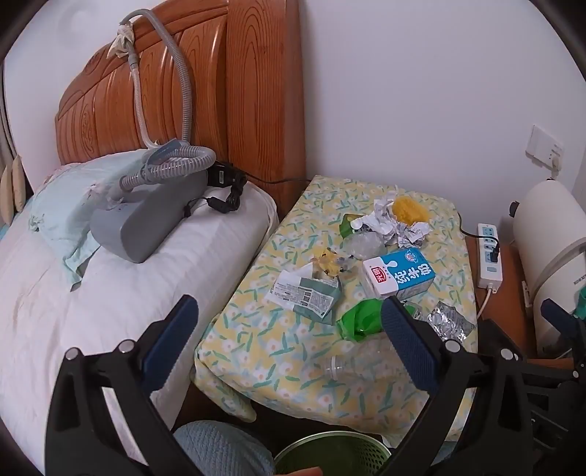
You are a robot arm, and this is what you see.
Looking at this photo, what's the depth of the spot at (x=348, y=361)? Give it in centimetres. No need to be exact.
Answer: 25 cm
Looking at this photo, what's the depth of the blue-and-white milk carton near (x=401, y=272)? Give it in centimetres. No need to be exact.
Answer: 29 cm
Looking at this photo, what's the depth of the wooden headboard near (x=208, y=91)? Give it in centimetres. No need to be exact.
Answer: 38 cm
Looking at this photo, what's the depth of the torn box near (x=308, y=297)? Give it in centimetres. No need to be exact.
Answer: 30 cm
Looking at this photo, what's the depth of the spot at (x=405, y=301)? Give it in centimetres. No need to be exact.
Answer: 30 cm
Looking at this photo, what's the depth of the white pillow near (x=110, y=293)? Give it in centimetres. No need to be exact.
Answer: 27 cm
